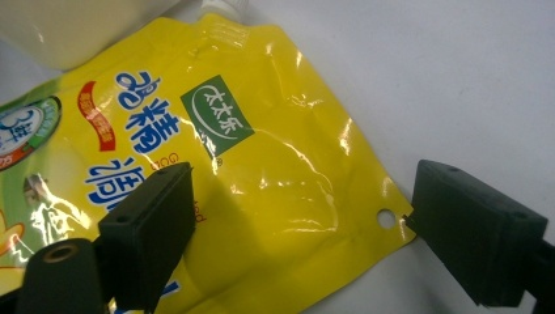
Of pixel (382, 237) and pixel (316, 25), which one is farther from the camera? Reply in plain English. Between pixel (316, 25) and pixel (382, 237), the greater distance from the camera belongs to pixel (316, 25).
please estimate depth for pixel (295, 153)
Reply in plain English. The distance from the camera to pixel (295, 153) is 0.097 metres.
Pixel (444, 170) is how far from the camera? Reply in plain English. By my estimate, pixel (444, 170) is 0.077 metres from the camera.
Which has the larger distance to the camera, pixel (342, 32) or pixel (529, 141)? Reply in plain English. Of the pair pixel (342, 32) and pixel (529, 141), the one farther out is pixel (342, 32).
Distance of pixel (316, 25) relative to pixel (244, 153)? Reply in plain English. Pixel (244, 153) and pixel (316, 25) are 0.087 metres apart.
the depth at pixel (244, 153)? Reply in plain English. The distance between the camera and pixel (244, 153) comes out to 0.097 metres.
